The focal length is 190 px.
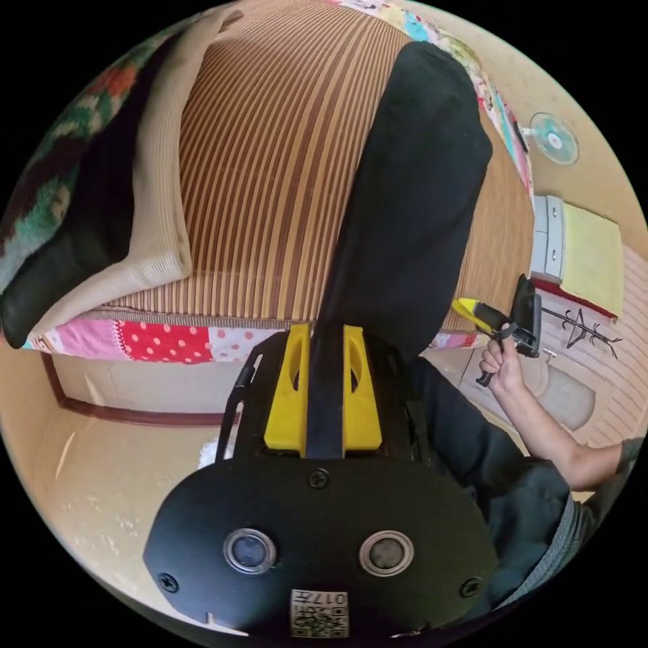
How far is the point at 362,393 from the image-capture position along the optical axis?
0.078 meters

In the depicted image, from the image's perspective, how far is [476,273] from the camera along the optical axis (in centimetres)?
32.9

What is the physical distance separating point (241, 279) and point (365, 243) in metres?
0.133

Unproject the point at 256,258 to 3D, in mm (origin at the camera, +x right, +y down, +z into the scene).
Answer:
(-64, -66, 161)

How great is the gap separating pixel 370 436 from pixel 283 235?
17.2 centimetres

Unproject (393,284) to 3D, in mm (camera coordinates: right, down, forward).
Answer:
(84, -57, 224)

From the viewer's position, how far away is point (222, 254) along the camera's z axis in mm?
148

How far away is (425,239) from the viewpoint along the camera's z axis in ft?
0.732

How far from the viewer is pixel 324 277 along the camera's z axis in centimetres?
19.4

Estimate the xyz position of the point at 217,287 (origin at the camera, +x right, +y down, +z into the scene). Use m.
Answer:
(-0.100, -0.039, 0.156)

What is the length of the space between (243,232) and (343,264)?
0.104 meters

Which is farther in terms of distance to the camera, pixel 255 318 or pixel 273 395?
pixel 255 318

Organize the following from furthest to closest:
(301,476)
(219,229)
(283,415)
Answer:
(219,229)
(283,415)
(301,476)

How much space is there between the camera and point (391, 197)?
0.183 meters

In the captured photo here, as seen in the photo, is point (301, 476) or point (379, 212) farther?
point (379, 212)

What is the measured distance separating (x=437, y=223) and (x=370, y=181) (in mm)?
128

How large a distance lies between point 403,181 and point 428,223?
6.9cm

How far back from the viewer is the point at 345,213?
0.177m

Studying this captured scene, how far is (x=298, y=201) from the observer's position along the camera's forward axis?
0.511ft

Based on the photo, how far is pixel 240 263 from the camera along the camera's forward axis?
15.7 centimetres

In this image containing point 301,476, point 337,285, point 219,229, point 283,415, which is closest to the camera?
point 301,476

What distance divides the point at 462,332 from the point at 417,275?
23.7 cm

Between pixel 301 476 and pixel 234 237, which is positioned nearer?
pixel 301 476
